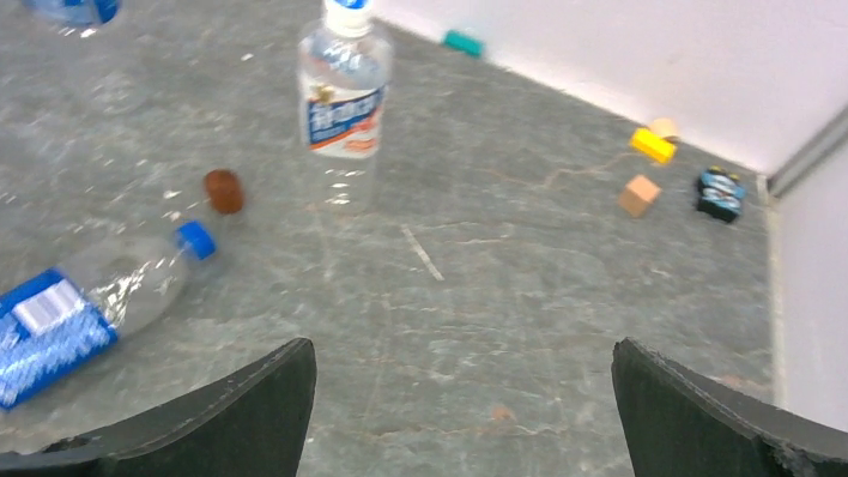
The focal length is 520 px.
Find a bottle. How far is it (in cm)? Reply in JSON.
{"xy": [346, 50], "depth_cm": 35.8}
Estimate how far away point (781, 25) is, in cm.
55.6
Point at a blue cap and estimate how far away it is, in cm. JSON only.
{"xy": [194, 236], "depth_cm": 41.3}
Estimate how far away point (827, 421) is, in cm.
47.8
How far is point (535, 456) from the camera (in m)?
0.42
